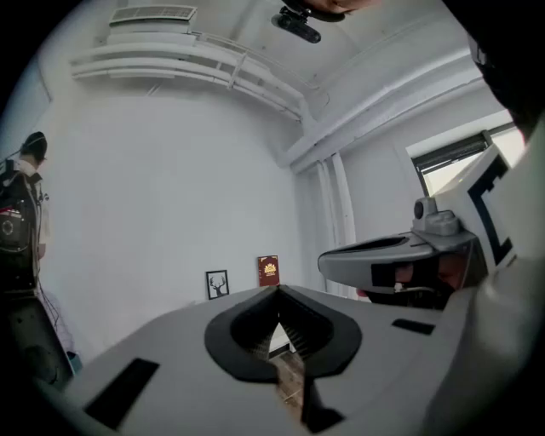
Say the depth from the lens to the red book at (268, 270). Looks like 101.7 centimeters.
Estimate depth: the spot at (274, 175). Around 131.9 centimeters.
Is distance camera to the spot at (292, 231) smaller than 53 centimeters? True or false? False
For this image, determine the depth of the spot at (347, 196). 102.9 centimeters.
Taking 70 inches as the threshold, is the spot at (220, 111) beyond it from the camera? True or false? False
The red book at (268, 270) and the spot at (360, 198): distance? roughly 104.7 centimeters
